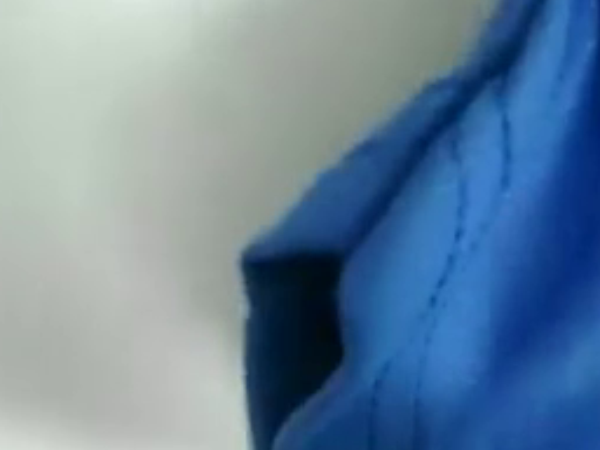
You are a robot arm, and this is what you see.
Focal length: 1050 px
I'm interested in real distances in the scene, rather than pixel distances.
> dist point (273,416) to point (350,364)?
~1.3 cm
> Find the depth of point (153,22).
11.5 cm from the camera.
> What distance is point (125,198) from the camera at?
12.1 cm or so.
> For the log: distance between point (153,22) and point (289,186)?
Straight line: 2.1 cm.
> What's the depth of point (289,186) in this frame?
About 11.7 cm from the camera.
